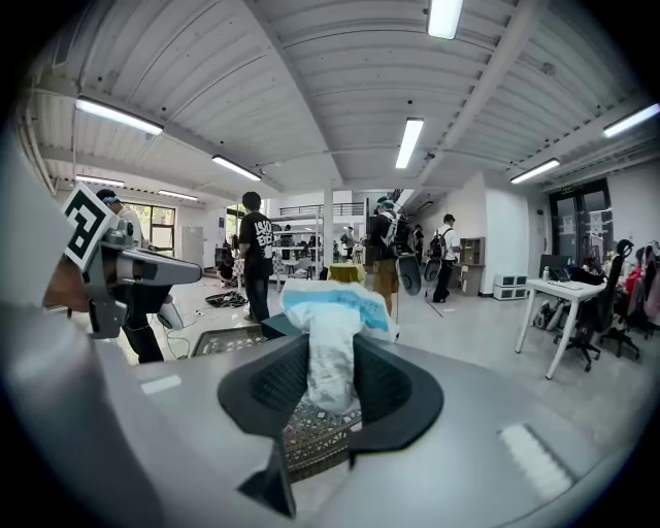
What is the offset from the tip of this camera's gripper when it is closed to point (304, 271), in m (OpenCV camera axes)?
(-0.581, 0.192, 3.119)

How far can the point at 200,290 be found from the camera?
3.08 m

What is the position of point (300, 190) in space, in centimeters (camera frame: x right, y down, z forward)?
(-91.5, -199.3, 416.7)

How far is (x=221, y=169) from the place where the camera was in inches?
109.90

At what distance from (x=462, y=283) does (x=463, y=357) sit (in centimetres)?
250.6

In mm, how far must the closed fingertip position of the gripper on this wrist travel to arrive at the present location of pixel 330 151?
2958

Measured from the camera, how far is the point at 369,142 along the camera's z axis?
2.30m

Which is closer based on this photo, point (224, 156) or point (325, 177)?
point (224, 156)

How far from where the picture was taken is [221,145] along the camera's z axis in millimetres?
2001

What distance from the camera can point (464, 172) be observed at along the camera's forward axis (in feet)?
8.81

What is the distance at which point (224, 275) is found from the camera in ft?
12.10

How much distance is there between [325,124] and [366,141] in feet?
2.63

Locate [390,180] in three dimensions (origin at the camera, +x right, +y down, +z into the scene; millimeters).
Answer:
(1513, -2081, 3696)

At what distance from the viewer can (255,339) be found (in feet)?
1.90

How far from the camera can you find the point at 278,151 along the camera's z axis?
96.80 inches

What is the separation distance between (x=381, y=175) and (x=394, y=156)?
0.96 m

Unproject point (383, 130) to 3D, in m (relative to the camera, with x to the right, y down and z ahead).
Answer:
(0.782, -2.016, 1.941)

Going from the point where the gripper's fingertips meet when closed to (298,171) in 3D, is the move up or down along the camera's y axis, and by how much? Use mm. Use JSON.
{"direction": "up", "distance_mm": 2154}

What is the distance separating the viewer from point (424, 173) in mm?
3027

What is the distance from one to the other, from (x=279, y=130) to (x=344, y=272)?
261.8cm

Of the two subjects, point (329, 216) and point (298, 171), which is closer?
point (298, 171)

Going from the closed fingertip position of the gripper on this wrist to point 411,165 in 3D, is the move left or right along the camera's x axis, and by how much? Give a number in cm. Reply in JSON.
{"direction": "right", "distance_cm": 177.2}

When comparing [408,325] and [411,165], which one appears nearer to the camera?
[408,325]

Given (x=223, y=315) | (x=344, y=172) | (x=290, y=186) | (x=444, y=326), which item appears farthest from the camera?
(x=290, y=186)

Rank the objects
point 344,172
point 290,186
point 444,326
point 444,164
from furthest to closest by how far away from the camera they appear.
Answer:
point 290,186, point 344,172, point 444,164, point 444,326

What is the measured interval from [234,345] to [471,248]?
4.37 m

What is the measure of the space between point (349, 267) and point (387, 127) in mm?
2353
